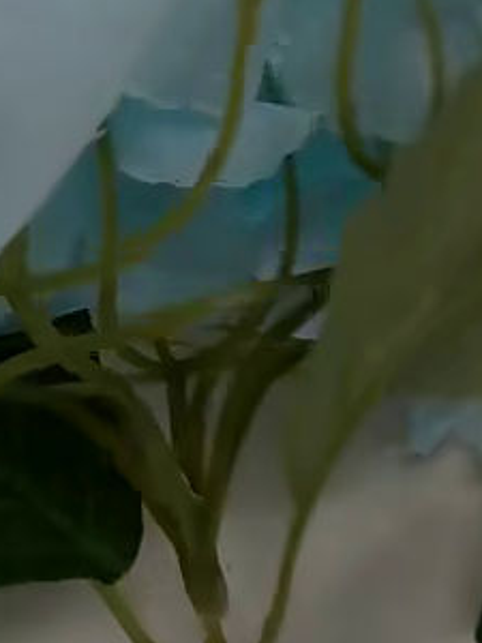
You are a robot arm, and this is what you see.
**Question:** Camera distance of pixel (294, 586)?
1. 16 inches
2. 10 inches
3. 6 inches
**Answer:** 3. 6 inches

**Question:** Depth-wise, which is further back, pixel (20, 416) or pixel (318, 541)?
1. pixel (20, 416)
2. pixel (318, 541)
**Answer:** 2. pixel (318, 541)

**Question:** Please tell me the depth of pixel (140, 596) as seen from the camera.
1. 11 inches
2. 5 inches
3. 3 inches
4. 1 inch
**Answer:** 2. 5 inches

**Question:** From where this photo was taken, how far away is pixel (249, 500)?
1. 3 inches
2. 6 inches
3. 11 inches
**Answer:** 2. 6 inches

**Question:** is pixel (93, 453) further away than 10 inches from cam
1. Yes
2. No
**Answer:** 2. No

